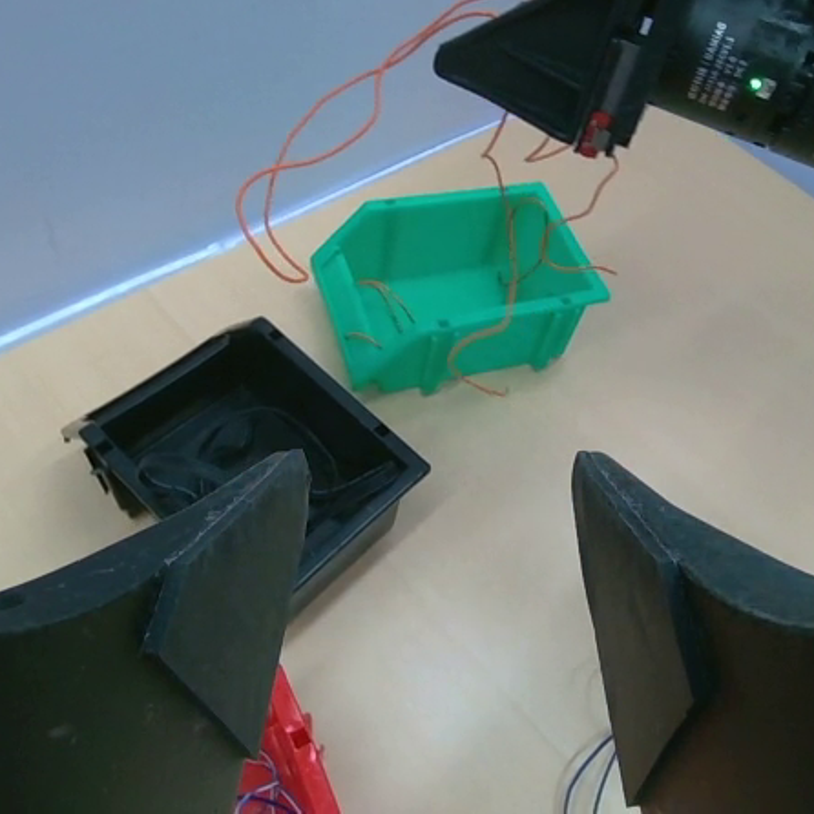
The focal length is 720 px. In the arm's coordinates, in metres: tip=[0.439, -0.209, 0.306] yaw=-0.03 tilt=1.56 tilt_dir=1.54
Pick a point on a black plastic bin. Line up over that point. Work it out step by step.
Black plastic bin: pixel (245, 398)
Where the gripper would land: (371, 755)
Offset right in the picture ≈ -0.102 m
Offset up in the picture ≈ 0.210 m
Picture right, in the arm's axes = (cos(yaw), sin(yaw)) = (cos(-0.03), sin(-0.03)) = (1.000, -0.030)
Picture up, in the arm's axes = (-sin(yaw), cos(yaw)) = (0.030, 1.000)
Move = offset right * picture right + offset up * picture up = -0.102 * (1.000, -0.030) + 0.210 * (0.030, 1.000) = (-0.096, 0.213) m
New position = tip + move = (0.439, -0.209) + (-0.096, 0.213) = (0.343, 0.004) m
Distance to move = sqrt((-0.096)^2 + 0.213^2) = 0.234 m
Lined up before moving (within 0.02 m)? 0.234 >= 0.02, so no
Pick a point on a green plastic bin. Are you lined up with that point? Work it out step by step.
Green plastic bin: pixel (438, 247)
Where the gripper would land: (371, 755)
Offset right in the picture ≈ 0.021 m
Offset up in the picture ≈ 0.344 m
Picture right, in the arm's axes = (cos(yaw), sin(yaw)) = (cos(-0.03), sin(-0.03)) = (1.000, -0.030)
Picture up, in the arm's axes = (-sin(yaw), cos(yaw)) = (0.030, 1.000)
Move = offset right * picture right + offset up * picture up = 0.021 * (1.000, -0.030) + 0.344 * (0.030, 1.000) = (0.031, 0.343) m
New position = tip + move = (0.439, -0.209) + (0.031, 0.343) = (0.470, 0.134) m
Distance to move = sqrt(0.031^2 + 0.343^2) = 0.344 m
Lined up (within 0.02 m)? 0.344 >= 0.02, so no
